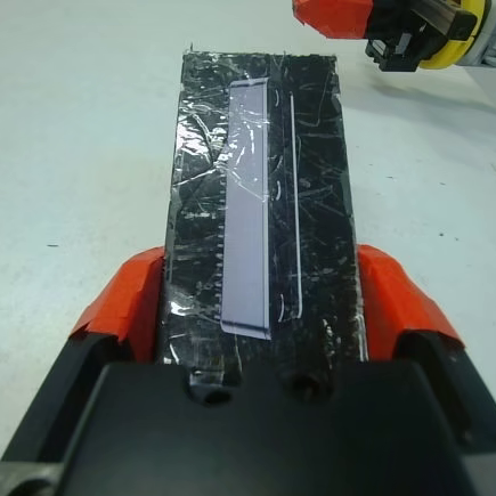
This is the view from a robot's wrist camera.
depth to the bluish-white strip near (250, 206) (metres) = 0.112
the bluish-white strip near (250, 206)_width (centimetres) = 1.4
